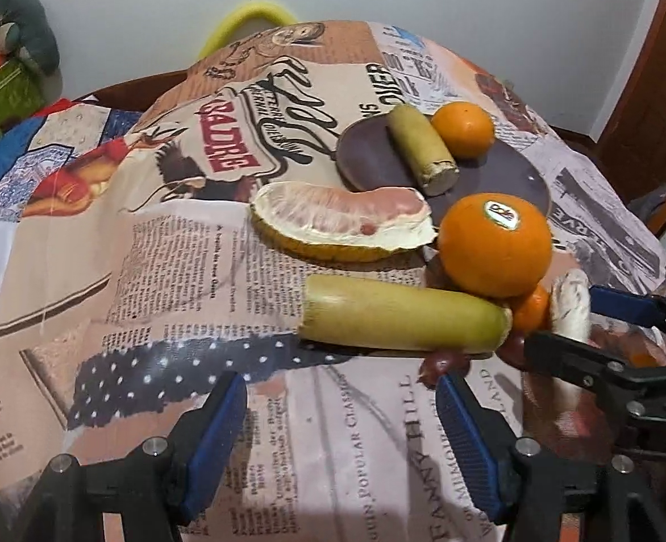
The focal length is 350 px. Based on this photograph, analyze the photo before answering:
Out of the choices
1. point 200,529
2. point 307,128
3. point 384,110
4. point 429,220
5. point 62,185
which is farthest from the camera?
point 384,110

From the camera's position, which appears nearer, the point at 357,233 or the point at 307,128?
the point at 357,233

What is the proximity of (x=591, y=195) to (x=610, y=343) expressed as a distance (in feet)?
0.800

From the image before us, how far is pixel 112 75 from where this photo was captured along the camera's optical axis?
110.2 centimetres

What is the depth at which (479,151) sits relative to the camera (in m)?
0.299

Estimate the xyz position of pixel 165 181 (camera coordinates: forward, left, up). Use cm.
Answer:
(24.0, 12.8, 7.0)

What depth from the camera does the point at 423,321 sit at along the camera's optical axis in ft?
0.544

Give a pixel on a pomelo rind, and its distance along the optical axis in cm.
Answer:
(342,228), 20.5 cm

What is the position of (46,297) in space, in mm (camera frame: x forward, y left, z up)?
(197, 216, -16)

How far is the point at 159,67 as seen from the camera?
1.154 meters

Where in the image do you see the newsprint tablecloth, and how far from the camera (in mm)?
(354, 489), 125 mm

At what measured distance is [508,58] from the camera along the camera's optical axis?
4.524ft

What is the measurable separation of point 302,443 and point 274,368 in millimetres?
40

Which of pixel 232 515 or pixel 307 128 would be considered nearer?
pixel 232 515

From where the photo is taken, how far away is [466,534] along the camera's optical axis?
0.365 ft

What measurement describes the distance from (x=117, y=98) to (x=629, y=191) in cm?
252.1

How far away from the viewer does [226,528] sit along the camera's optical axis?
0.359ft

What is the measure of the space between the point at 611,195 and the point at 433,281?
35.1 cm

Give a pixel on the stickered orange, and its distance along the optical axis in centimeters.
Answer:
(495,244), 16.1 centimeters

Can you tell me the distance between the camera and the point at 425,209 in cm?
22.2
